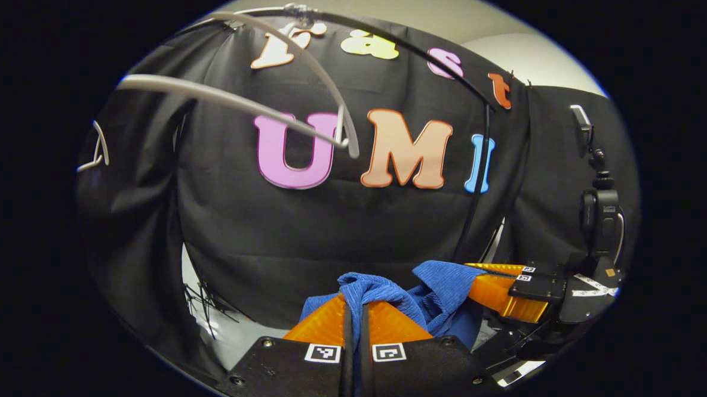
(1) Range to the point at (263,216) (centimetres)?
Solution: The depth is 64.6 centimetres.
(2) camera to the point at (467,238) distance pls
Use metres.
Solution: 0.707 metres, roughly.
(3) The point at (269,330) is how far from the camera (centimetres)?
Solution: Depth: 76.7 centimetres.
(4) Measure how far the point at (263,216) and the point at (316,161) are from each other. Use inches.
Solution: 11.8 inches or so.
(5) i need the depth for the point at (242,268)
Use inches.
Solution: 26.6 inches from the camera.
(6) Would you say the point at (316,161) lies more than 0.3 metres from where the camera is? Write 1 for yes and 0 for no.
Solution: 1
